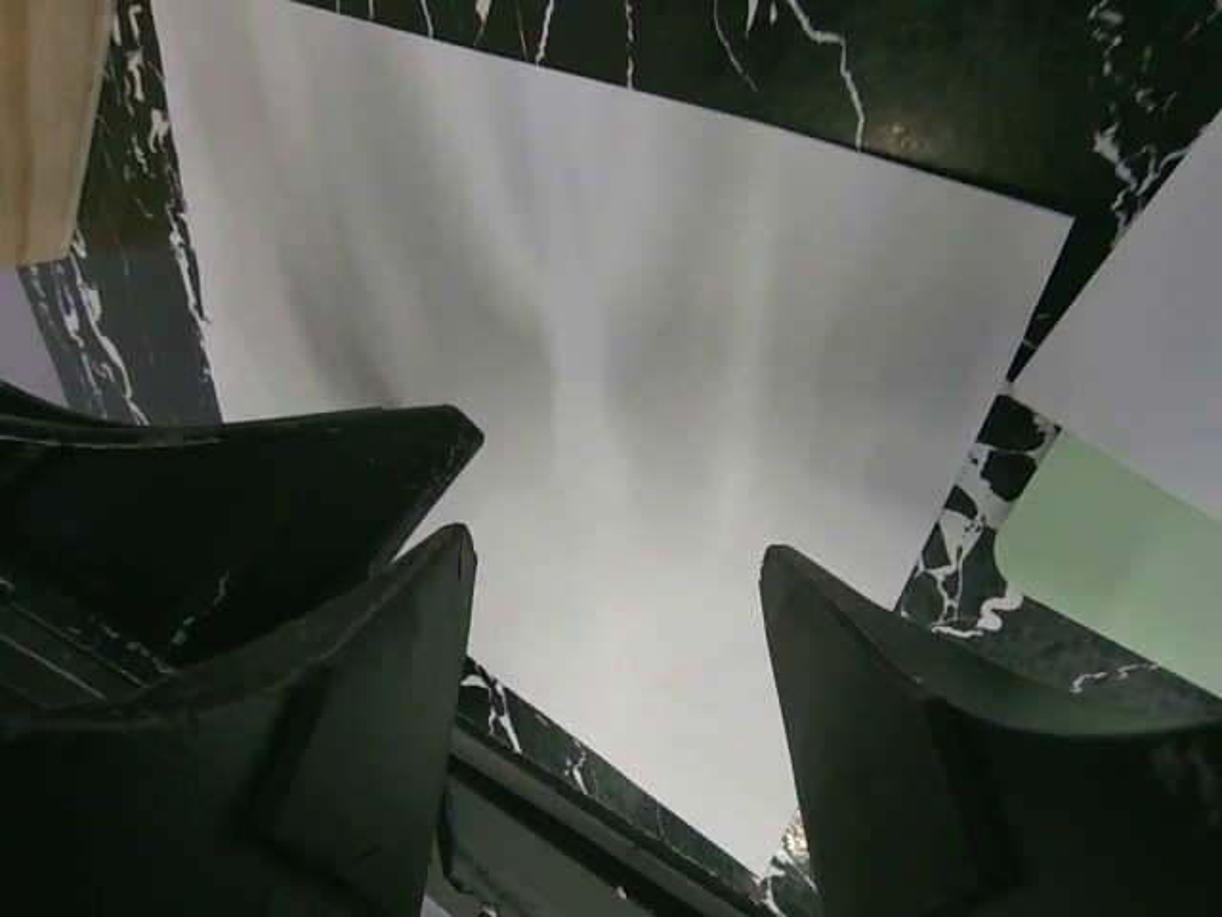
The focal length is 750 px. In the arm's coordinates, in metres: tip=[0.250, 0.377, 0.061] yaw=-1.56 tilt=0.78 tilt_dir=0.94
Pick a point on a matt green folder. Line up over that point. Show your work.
Matt green folder: at (1096, 543)
Spot straight below the gripper: (732, 480)
Offset right in the picture ~ 0.077 m
Offset up in the picture ~ 0.008 m, ignoring height (the point only appears below the landing spot because of the viewpoint)
Picture right, in the arm's axes = (cos(yaw), sin(yaw)) = (cos(-1.56), sin(-1.56)) = (0.011, -1.000)
Picture up, in the arm's axes = (-sin(yaw), cos(yaw)) = (1.000, 0.011)
Move = offset right * picture right + offset up * picture up = 0.077 * (0.011, -1.000) + 0.008 * (1.000, 0.011) = (0.009, -0.077) m
Goal = tip + move = (0.250, 0.377) + (0.009, -0.077) = (0.259, 0.300) m
Distance to move = sqrt(0.009**2 + (-0.077)**2) = 0.078 m
Lined up already (within 0.02 m)? 0.078 >= 0.02, so no
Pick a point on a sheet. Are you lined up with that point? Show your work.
Sheet: at (722, 335)
Spot straight below the gripper: (732, 480)
Offset right in the picture ~ -0.004 m
Offset up in the picture ~ 0.035 m
Picture right, in the arm's axes = (cos(yaw), sin(yaw)) = (cos(-1.56), sin(-1.56)) = (0.011, -1.000)
Picture up, in the arm's axes = (-sin(yaw), cos(yaw)) = (1.000, 0.011)
Move = offset right * picture right + offset up * picture up = -0.004 * (0.011, -1.000) + 0.035 * (1.000, 0.011) = (0.035, 0.004) m
Goal = tip + move = (0.250, 0.377) + (0.035, 0.004) = (0.285, 0.381) m
Distance to move = sqrt(0.035**2 + 0.004**2) = 0.035 m
Lined up (within 0.02 m)? 0.035 >= 0.02, so no
